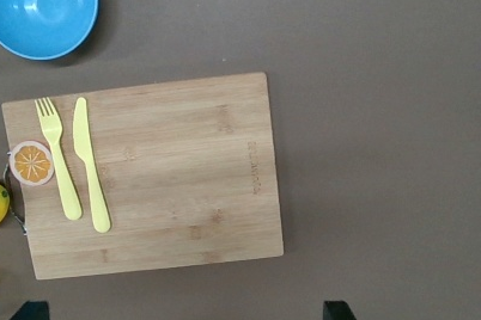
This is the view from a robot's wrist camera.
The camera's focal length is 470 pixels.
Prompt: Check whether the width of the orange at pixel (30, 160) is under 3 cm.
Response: No.

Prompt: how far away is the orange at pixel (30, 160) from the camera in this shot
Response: Roughly 57.8 cm.

